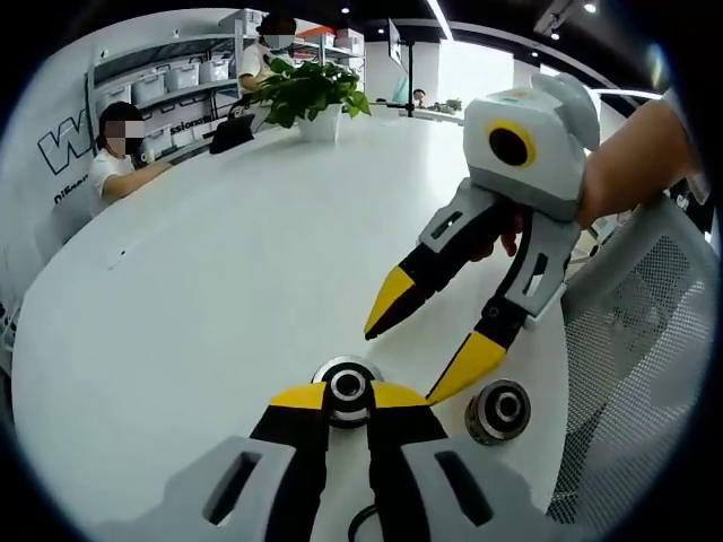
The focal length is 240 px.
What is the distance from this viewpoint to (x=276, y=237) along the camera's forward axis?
0.870ft

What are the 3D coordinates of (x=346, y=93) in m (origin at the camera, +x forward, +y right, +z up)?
(0.550, -0.037, 0.536)

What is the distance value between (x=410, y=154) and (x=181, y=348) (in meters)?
0.621

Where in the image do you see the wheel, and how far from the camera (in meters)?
(345, 388), 0.125 meters

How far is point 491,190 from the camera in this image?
0.432 ft

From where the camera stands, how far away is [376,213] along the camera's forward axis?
30.2 centimetres

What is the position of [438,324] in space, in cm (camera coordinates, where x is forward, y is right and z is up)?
(17.6, 6.2, -3.8)

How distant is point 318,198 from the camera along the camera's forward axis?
343 millimetres

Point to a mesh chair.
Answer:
(643, 339)

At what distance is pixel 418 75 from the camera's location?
327.0 centimetres

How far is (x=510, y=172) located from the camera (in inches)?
3.99

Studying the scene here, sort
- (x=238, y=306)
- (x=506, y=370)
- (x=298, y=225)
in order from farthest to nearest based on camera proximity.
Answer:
1. (x=298, y=225)
2. (x=238, y=306)
3. (x=506, y=370)

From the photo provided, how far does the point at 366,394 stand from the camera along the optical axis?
0.119m

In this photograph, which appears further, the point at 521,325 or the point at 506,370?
the point at 506,370

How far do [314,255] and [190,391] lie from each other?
17.2 centimetres

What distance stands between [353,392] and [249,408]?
0.231ft

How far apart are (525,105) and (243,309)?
0.240 m

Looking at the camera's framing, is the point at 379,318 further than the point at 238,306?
No

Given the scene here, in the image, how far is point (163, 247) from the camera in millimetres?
266
